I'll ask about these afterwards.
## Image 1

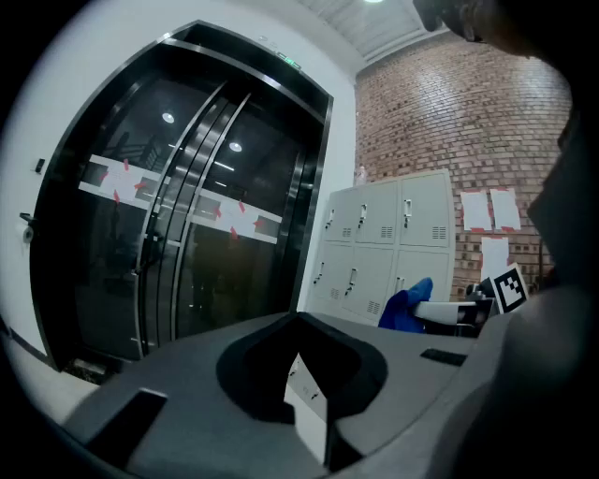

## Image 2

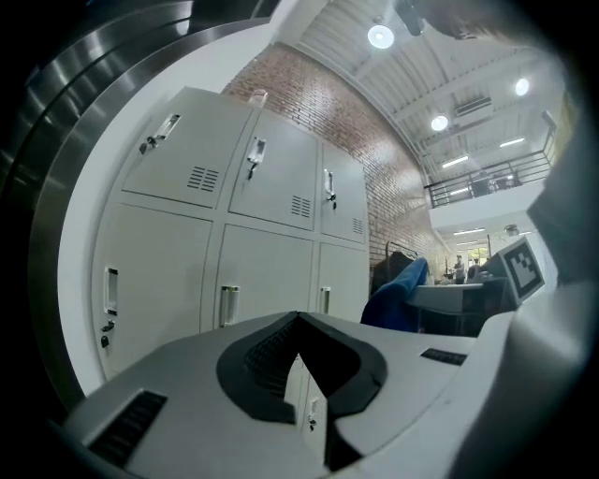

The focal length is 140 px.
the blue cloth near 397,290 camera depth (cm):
12.6
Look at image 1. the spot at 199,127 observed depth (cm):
71.7
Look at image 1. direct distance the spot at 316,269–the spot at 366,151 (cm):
153.5
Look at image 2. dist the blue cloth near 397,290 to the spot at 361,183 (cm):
66.4
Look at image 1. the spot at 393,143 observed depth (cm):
120.2
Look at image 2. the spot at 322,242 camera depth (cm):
46.2
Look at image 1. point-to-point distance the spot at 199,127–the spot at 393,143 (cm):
181.6
